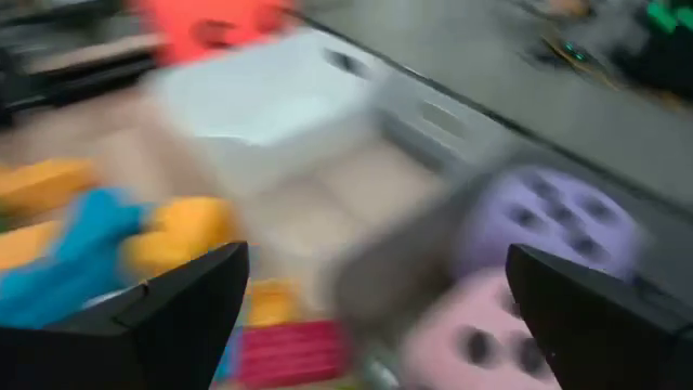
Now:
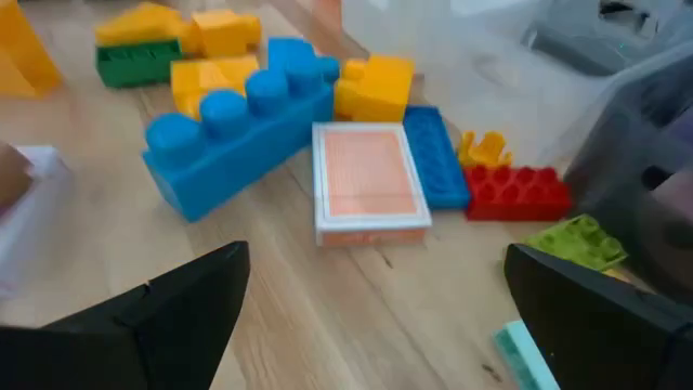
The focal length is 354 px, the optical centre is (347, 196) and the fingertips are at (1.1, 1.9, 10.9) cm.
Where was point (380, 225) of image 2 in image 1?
out of view
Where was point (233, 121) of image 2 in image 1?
out of view
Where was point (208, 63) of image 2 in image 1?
[10, 236]
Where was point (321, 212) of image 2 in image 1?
out of view
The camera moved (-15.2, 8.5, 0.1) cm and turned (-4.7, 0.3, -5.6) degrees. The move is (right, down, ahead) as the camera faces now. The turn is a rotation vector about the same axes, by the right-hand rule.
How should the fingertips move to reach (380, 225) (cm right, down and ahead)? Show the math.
Same point in image 1: out of view, so can't triangulate
Depth ≈ 20.0 cm
Right of the camera = (x - centre x) × depth / focal length = (380 - 347) × 20.0 / 354 = 1.9 cm
Down from the camera = (y - centre y) × depth / focal length = (225 - 196) × 20.0 / 354 = 1.6 cm
From the fingertips = (right, down, depth) - fingertips = (1.9, 1.6, 20.0) - (1.1, 1.9, 10.9) = (0.8, -0.3, 9.1) cm
Would closing now pinch that exact spot? no
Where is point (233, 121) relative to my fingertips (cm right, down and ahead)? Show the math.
Same point in image 1: out of view, so can't triangulate
Depth ≈ 20.1 cm
Right of the camera = (x - centre x) × depth / focal length = (233 - 347) × 20.1 / 354 = -6.5 cm
Down from the camera = (y - centre y) × depth / focal length = (121 - 196) × 20.1 / 354 = -4.3 cm
From the fingertips = (right, down, depth) - fingertips = (-6.5, -4.3, 20.1) - (1.1, 1.9, 10.9) = (-7.6, -6.2, 9.2) cm
Would closing now pinch that exact spot? no
